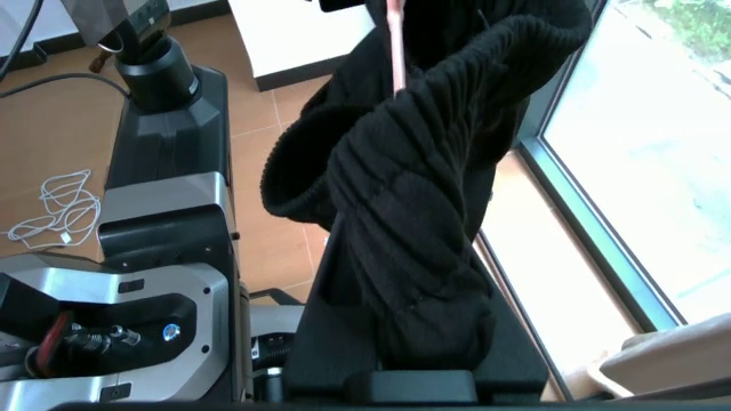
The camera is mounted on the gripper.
Question: Please verify whether the lens is less than 30 in from the surface at [177, 386]. Reply YES or NO.
Answer: YES

Question: Could you tell me how far apart the surface at [190, 385] and the surface at [77, 206] really are in inches? Reply in plain English.
Answer: My estimate is 67.6 in.

Question: Distance of the surface at [85, 156] from the lens in inches? Reply in plain English.
Answer: It's 71.2 in away.

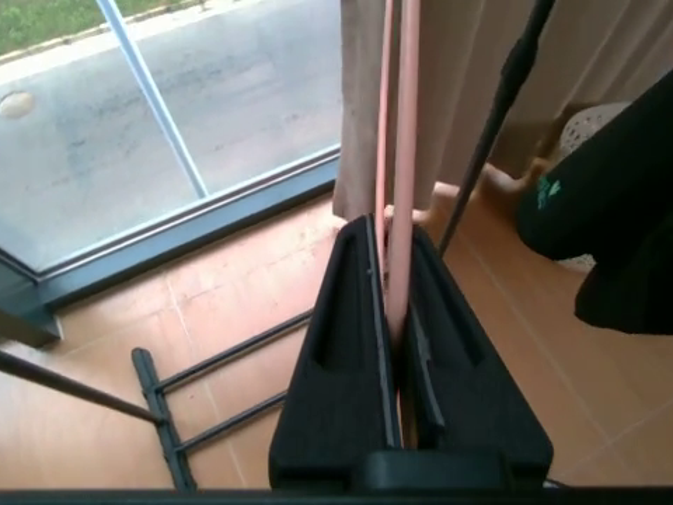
Question: Please verify whether the lens is less than 100 in from the surface at [248, 340]. Reply YES or NO.
Answer: YES

Question: Could you tell me how far apart the surface at [198, 432] and the surface at [248, 340] really are in inches? Reply in plain English.
Answer: My estimate is 10.5 in.

Question: Distance of the surface at [194, 421] from the lens in inches? Reply in plain English.
Answer: It's 47.2 in away.

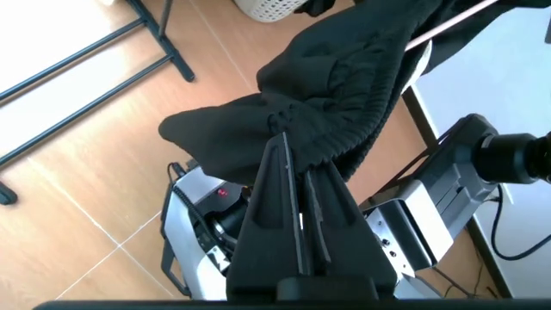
Question: Please verify whether the lens is less than 20 in from the surface at [126, 129]. Reply YES or NO.
Answer: NO

Question: Could you tell me how far apart the surface at [442, 195] and the surface at [47, 275] really are in inches? Reply in plain English.
Answer: My estimate is 51.4 in.

Question: Distance of the surface at [125, 28] from the lens in inches? Reply in plain English.
Answer: It's 43.9 in away.

